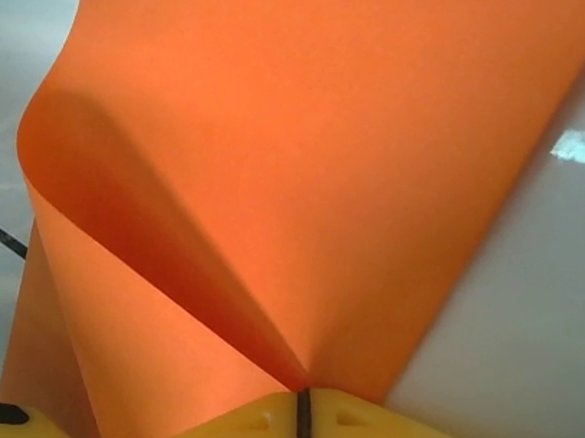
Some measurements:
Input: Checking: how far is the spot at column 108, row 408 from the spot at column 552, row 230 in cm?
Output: 11 centimeters
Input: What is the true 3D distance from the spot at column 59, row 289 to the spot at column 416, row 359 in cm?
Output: 9 centimeters
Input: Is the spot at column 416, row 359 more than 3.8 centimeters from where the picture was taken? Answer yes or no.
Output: yes
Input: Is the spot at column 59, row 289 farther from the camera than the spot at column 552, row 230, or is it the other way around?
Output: the spot at column 59, row 289
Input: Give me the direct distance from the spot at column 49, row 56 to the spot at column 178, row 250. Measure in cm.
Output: 6 centimeters
